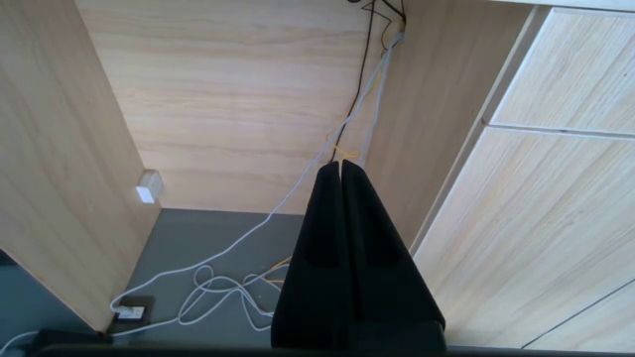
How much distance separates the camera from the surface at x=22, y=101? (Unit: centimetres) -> 64 cm.
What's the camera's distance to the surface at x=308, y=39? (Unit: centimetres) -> Looks like 78 cm.
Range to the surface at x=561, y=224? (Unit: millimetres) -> I'd say 509 mm.
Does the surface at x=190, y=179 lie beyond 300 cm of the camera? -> No
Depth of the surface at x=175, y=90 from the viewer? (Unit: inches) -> The camera is 35 in from the surface at x=175, y=90.
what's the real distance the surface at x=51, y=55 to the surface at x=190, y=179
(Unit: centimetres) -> Roughly 53 cm.
